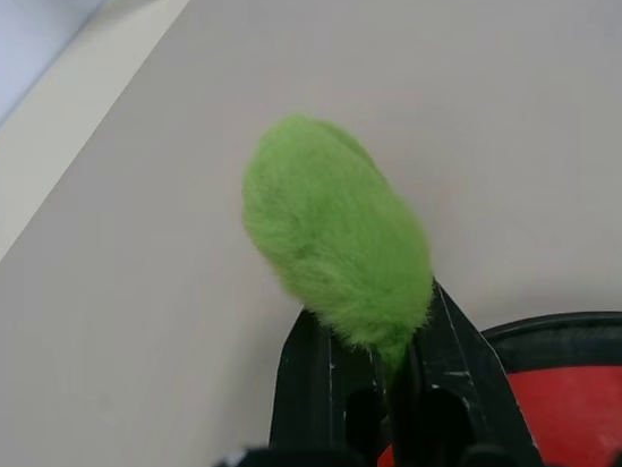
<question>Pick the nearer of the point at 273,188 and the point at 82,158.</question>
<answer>point at 273,188</answer>
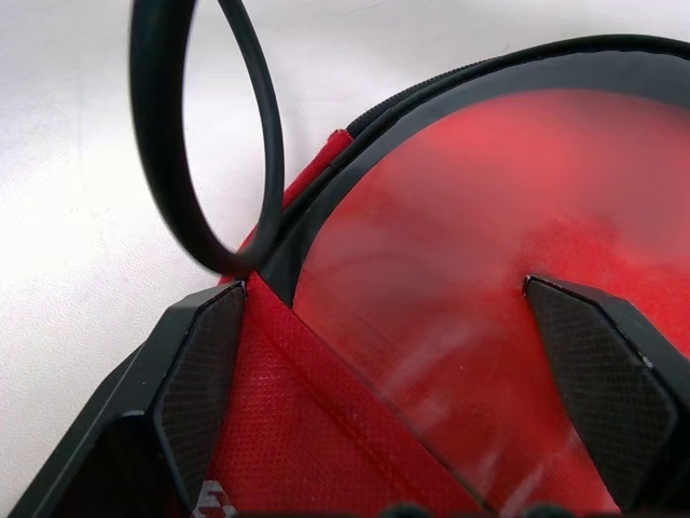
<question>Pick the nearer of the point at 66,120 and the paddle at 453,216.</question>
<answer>paddle at 453,216</answer>
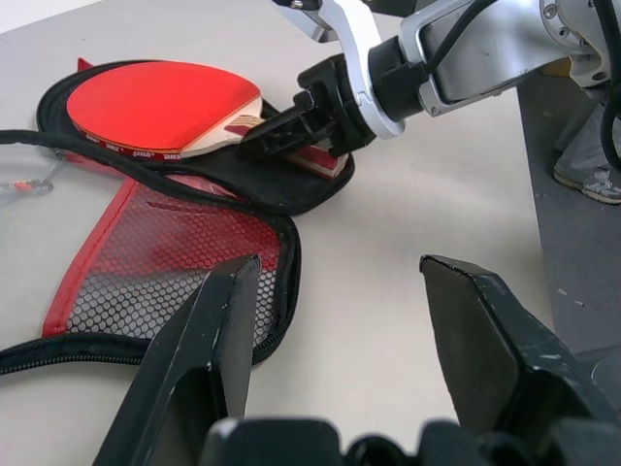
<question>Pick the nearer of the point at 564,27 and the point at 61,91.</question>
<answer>point at 564,27</answer>
